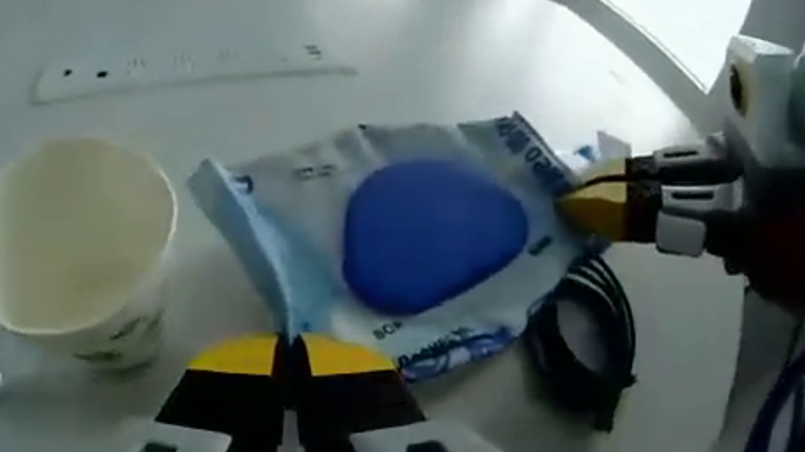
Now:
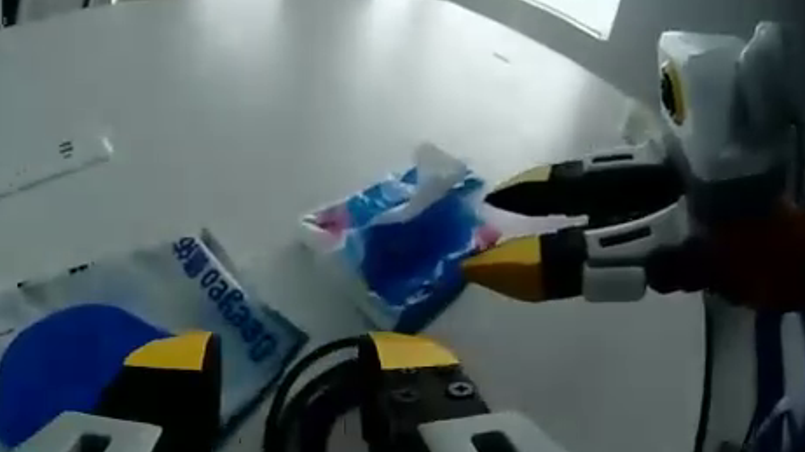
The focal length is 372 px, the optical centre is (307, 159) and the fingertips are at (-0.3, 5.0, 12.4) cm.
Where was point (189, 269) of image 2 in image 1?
[511, 145]
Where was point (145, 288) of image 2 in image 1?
[473, 159]
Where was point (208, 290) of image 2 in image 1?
[532, 164]
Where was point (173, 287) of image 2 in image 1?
[500, 158]
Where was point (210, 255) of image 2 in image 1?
[530, 135]
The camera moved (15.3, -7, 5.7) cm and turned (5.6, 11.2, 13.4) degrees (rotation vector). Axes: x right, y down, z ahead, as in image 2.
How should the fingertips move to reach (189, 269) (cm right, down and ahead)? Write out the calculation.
Match in image 1: (511, 145)
Lens distortion: too large to triangulate
Depth by eye ≈ 20.2 cm
Right of the camera ≈ -6.9 cm
Down from the camera ≈ 6.4 cm
From the fingertips = (right, down, depth) − fingertips = (-6.9, 6.4, 20.2) − (-0.3, 5.0, 12.4) = (-6.6, 1.4, 7.8) cm
Is that point where the fingertips would close? no
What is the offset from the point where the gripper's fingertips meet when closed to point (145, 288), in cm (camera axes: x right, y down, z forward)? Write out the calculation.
Match in image 1: (473, 159)
Lens distortion: too large to triangulate
Depth by eye ≈ 19.1 cm
Right of the camera ≈ -9.3 cm
Down from the camera ≈ 7.5 cm
From the fingertips = (right, down, depth) − fingertips = (-9.3, 7.5, 19.1) − (-0.3, 5.0, 12.4) = (-9.0, 2.5, 6.7) cm
Is that point where the fingertips would close? no
